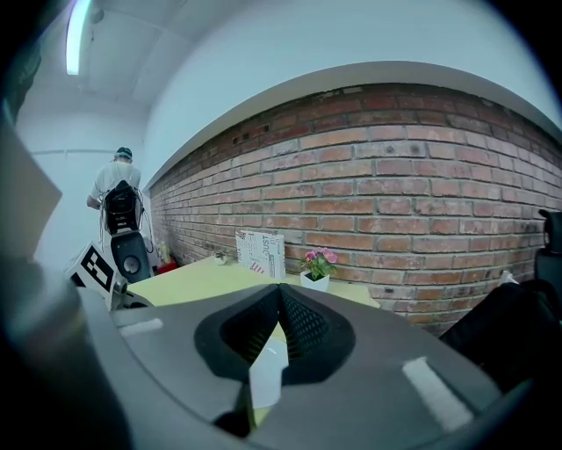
Does the spot at pixel (368, 294) sit beyond the 8 inches mark from the camera?
Answer:
yes
Is distance camera to the spot at pixel (343, 227) smaller than 37 inches?
Answer:
yes
I wonder if the spot at pixel (320, 118) is further away from the camera than the spot at pixel (262, 214).
Answer:
no
Give me the range from the camera to the spot at pixel (170, 263).
Answer:
41.6 inches
What's the camera depth reading for the spot at pixel (270, 267)?
Answer:
20.2 inches
need distance the spot at pixel (368, 294) to the spot at pixel (262, 214)
Answer:
19.6 inches
